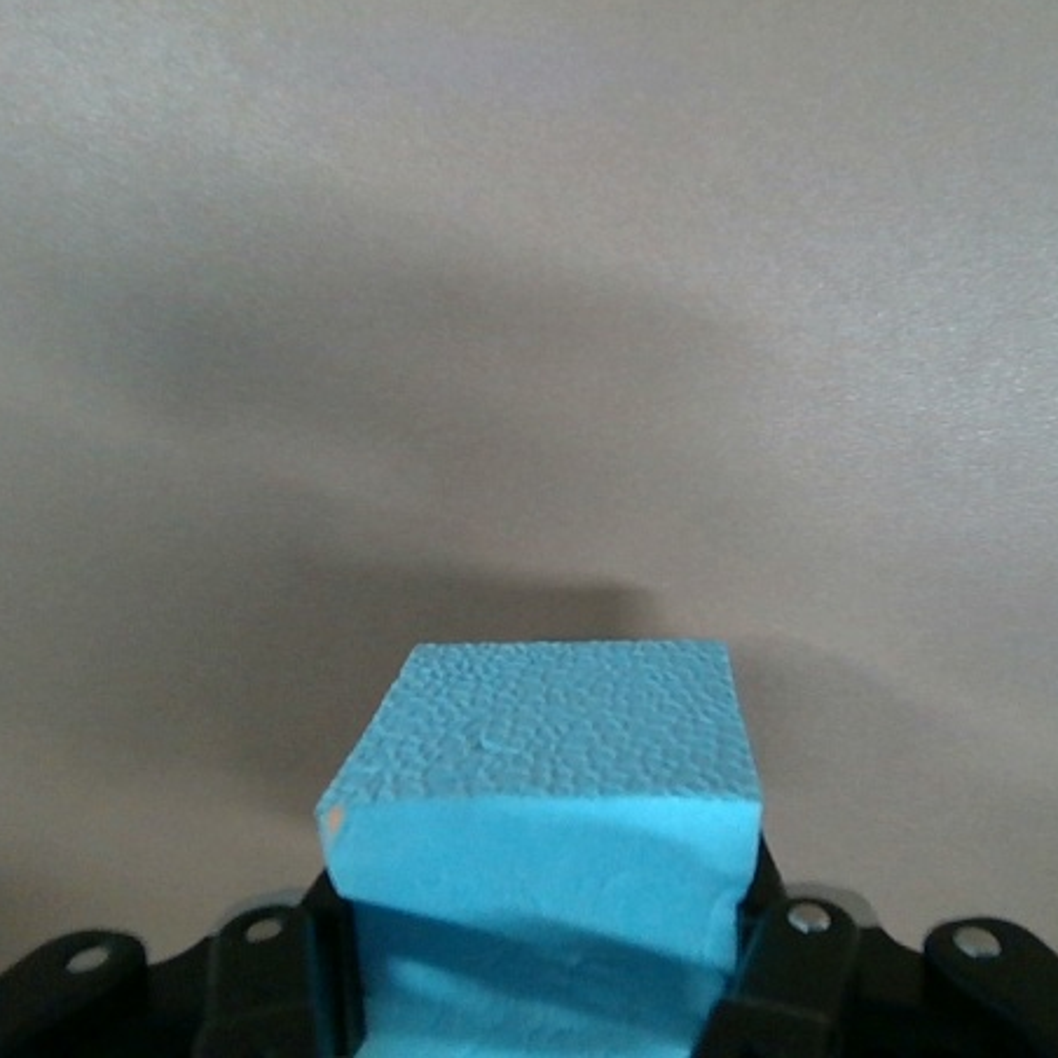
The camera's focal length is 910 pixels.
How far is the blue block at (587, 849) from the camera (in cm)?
12.0
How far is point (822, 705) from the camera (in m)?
0.209
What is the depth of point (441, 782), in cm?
12.3
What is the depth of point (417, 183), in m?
0.192
